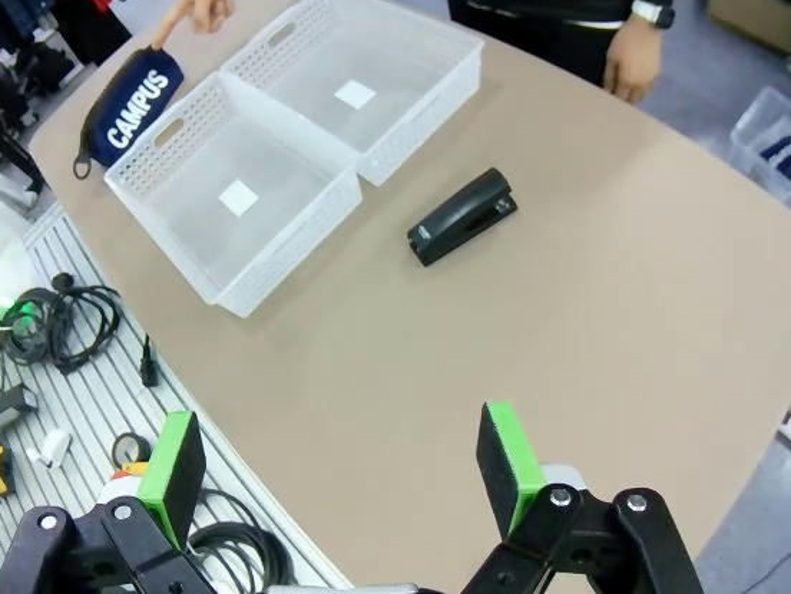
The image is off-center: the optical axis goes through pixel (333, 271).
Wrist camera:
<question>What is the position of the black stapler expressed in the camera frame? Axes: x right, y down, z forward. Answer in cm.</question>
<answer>(14.7, -6.6, 49.3)</answer>
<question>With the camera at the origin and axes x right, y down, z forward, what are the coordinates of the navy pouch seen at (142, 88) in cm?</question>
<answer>(-30.5, -29.2, 76.2)</answer>
